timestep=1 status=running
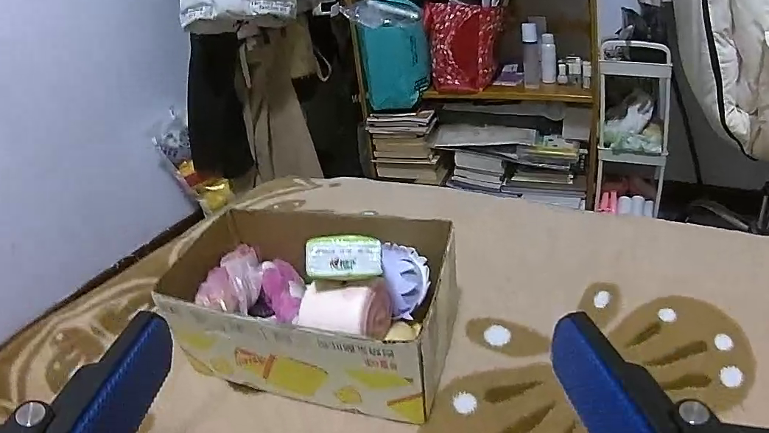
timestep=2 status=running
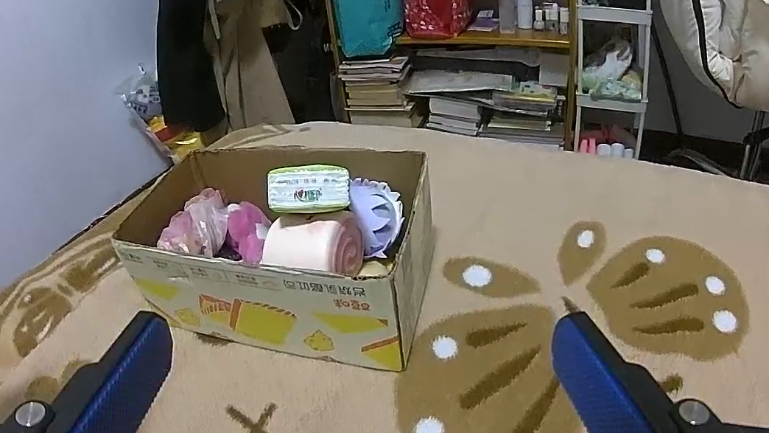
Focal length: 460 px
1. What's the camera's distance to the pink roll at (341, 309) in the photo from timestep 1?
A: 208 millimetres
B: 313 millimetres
B
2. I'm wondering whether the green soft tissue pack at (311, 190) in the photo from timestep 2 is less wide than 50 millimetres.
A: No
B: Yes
B
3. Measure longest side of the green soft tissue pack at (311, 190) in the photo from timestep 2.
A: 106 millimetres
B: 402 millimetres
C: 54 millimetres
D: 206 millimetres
C
